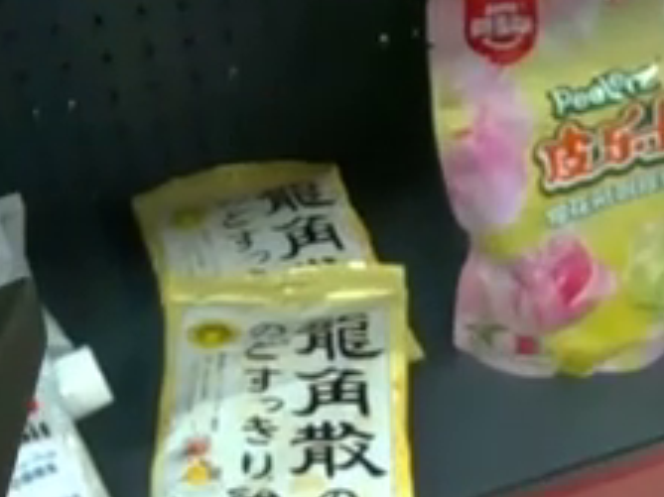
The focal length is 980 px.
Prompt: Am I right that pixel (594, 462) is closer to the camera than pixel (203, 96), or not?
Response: yes

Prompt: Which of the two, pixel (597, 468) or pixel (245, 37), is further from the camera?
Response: pixel (245, 37)

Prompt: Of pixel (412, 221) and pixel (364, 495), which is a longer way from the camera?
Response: pixel (412, 221)

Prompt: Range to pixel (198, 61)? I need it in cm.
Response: 58.7 cm

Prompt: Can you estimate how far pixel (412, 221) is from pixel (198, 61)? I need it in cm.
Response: 15.9 cm

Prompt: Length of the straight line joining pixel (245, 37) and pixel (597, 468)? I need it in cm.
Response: 31.5 cm

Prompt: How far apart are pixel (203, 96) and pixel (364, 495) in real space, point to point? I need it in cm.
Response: 27.8 cm

